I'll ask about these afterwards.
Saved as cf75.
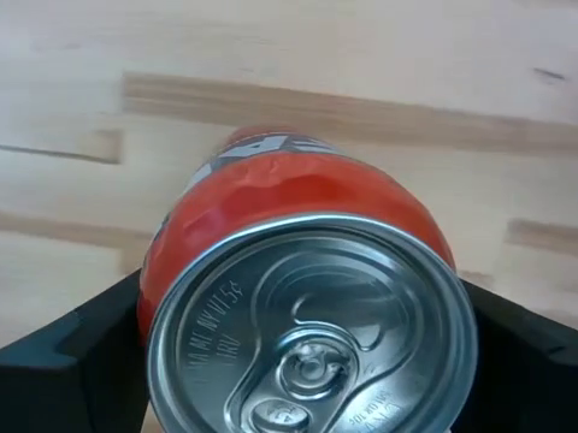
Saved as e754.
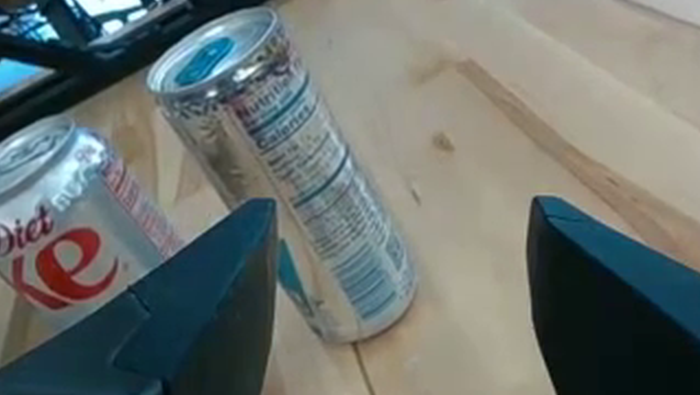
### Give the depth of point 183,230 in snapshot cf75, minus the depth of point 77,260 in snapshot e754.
-0.215 m

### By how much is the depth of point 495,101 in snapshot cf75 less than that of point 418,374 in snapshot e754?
0.106 m

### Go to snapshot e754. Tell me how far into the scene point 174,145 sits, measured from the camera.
0.535 m

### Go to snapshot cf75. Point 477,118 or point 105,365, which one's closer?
point 105,365

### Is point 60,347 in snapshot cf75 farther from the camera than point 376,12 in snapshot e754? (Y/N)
N

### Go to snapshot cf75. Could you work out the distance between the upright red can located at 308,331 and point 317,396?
0.013 m

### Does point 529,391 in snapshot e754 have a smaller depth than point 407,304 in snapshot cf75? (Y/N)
N

